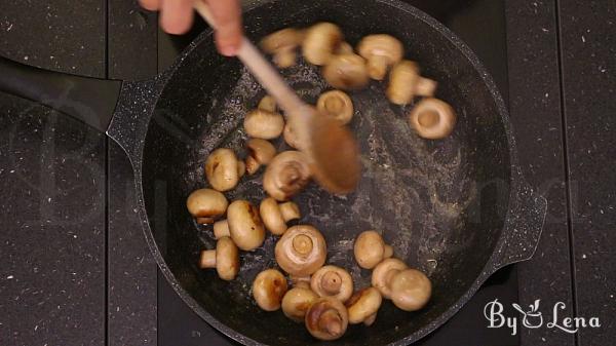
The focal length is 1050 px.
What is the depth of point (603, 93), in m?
0.859
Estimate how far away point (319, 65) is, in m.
0.863
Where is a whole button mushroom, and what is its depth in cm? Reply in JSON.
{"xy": [301, 251], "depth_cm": 81.4}
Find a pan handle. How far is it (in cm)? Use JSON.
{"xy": [522, 227], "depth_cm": 76.8}
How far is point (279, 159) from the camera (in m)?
0.836
